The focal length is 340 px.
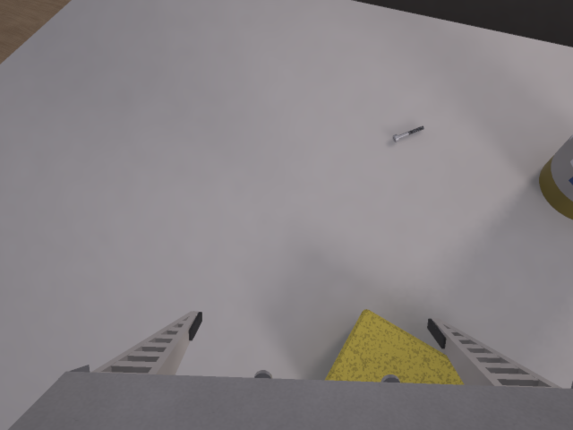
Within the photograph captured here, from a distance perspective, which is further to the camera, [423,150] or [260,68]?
[260,68]

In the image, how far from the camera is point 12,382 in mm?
223

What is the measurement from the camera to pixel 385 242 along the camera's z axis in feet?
0.74

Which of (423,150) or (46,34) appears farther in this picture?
(46,34)

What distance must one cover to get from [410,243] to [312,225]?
2.55 inches

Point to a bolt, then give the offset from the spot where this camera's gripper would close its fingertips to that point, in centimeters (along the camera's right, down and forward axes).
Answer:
(397, 137), offset (7.0, -10.1, 10.4)

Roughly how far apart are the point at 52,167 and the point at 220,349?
0.22 m

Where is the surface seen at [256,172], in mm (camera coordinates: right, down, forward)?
(-23, -33, 263)

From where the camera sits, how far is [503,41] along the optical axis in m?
0.28

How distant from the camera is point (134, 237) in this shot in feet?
0.84

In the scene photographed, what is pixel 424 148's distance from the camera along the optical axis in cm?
25.0

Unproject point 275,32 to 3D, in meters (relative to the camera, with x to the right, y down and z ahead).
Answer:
(-0.011, -0.174, 0.329)

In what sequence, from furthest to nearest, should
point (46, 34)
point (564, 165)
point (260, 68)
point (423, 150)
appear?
point (46, 34)
point (260, 68)
point (423, 150)
point (564, 165)

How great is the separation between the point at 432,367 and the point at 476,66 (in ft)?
0.77

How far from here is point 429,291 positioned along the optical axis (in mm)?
207

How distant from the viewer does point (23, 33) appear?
1705 millimetres

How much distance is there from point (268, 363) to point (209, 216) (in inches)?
4.32

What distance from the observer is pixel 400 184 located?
24.0 cm
